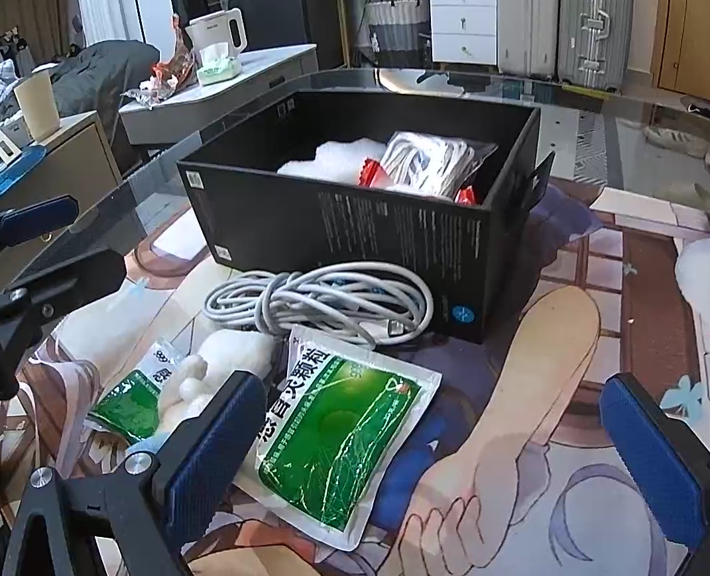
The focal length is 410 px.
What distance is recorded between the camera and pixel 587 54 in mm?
1414

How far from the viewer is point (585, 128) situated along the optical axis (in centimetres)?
36.0

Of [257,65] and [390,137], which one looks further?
[257,65]

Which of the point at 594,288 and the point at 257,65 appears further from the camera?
the point at 257,65

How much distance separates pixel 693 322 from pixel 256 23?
2.737 meters

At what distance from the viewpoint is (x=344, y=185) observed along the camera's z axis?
15.8cm

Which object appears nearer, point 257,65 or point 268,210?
point 268,210

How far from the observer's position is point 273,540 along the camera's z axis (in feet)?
0.432

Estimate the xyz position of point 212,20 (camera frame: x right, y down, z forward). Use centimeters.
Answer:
(-53.7, -88.3, 111.3)

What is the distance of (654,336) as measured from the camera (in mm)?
161

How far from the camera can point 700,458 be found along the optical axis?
0.174ft

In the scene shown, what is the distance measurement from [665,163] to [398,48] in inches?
81.29

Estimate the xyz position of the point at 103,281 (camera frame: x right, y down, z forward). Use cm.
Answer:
(-10.2, -0.1, 14.2)

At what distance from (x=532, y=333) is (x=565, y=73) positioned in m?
1.944

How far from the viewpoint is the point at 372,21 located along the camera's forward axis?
6.433 feet

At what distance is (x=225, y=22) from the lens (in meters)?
1.155

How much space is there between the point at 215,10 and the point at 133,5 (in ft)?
3.468

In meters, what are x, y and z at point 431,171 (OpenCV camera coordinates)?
(0.043, -0.067, 0.222)

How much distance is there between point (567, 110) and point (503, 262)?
34.4 centimetres

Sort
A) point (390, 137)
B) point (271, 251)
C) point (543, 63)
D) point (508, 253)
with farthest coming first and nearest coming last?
1. point (543, 63)
2. point (390, 137)
3. point (271, 251)
4. point (508, 253)

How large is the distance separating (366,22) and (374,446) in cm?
251.3

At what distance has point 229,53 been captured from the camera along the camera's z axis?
3.582 ft

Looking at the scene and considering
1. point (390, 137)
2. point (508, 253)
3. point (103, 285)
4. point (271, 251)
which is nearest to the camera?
point (103, 285)
